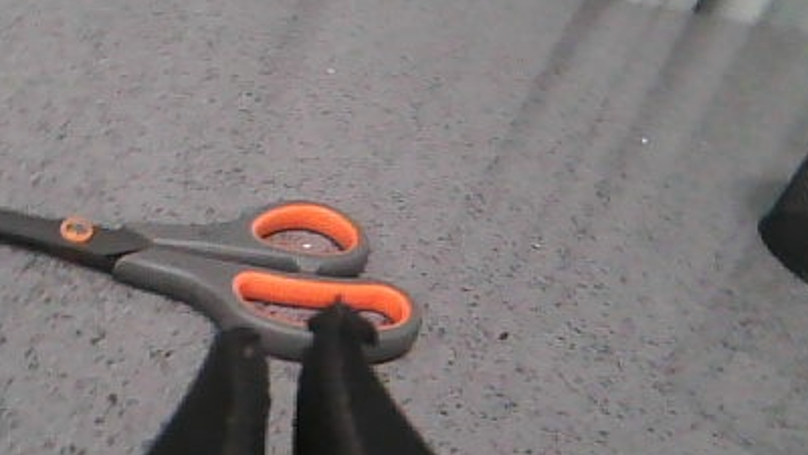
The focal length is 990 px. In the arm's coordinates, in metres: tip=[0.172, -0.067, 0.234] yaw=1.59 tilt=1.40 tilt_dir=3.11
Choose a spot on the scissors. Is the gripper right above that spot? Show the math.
Scissors: pixel (289, 255)
Spot straight below the gripper: (284, 398)
Error right in the picture ≈ 0.042 m
Error up in the picture ≈ 0.194 m
Picture right, in the arm's axes = (cos(yaw), sin(yaw)) = (cos(1.59), sin(1.59)) = (-0.019, 1.000)
Picture up, in the arm's axes = (-sin(yaw), cos(yaw)) = (-1.000, -0.019)
Move = error right × picture right + error up × picture up = 0.042 × (-0.019, 1.000) + 0.194 × (-1.000, -0.019) = (-0.195, 0.038) m
Target = tip + move = (0.172, -0.067) + (-0.195, 0.038) = (-0.023, -0.029) m
Length of the move = √((-0.195)² + 0.038²) = 0.199 m
Lined up (within 0.02 m)? 0.199 ≥ 0.02, so no
